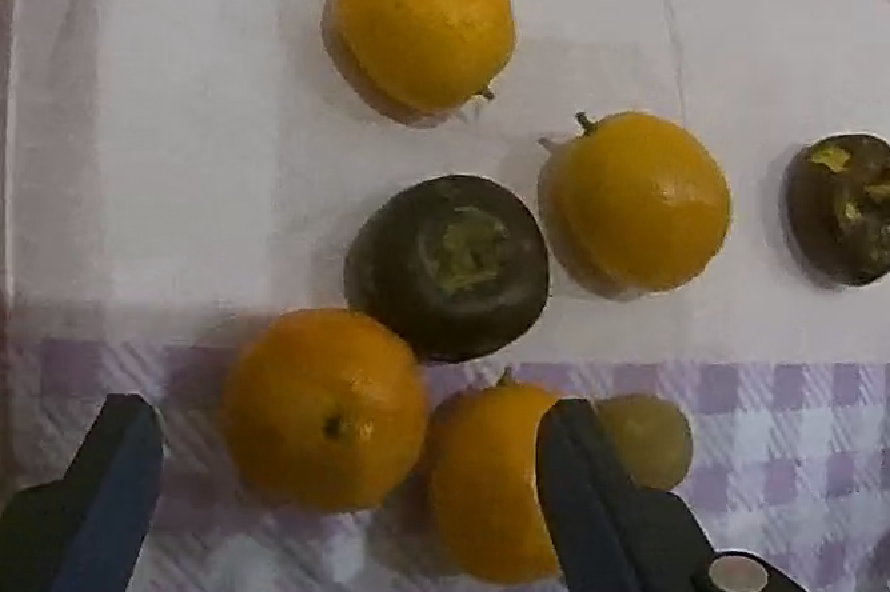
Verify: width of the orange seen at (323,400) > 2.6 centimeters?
yes
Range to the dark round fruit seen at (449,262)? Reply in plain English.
The dark round fruit seen at (449,262) is at a depth of 15.7 centimeters.
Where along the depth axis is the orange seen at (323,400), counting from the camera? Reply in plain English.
The depth at the orange seen at (323,400) is 13.8 centimeters.
